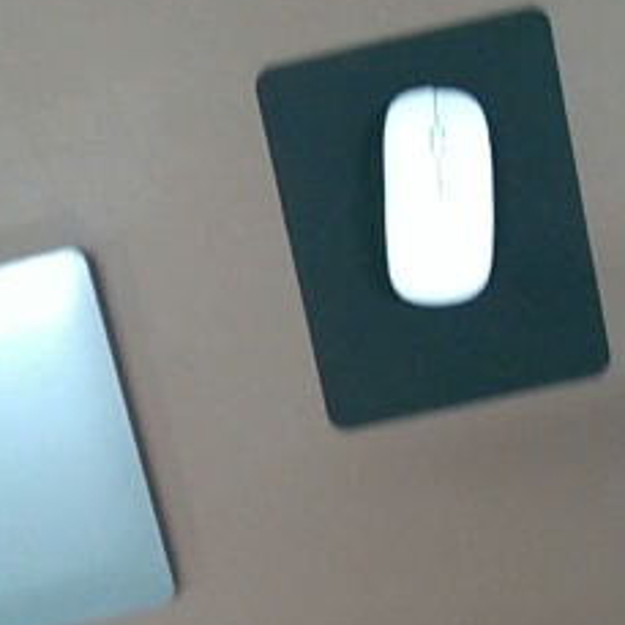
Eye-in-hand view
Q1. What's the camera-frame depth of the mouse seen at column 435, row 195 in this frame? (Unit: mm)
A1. From the lens, the mouse seen at column 435, row 195 is about 562 millimeters away.

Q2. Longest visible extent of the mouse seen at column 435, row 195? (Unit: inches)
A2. End to end, the mouse seen at column 435, row 195 spans about 4.6 inches.

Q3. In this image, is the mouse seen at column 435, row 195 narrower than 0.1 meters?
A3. Yes.

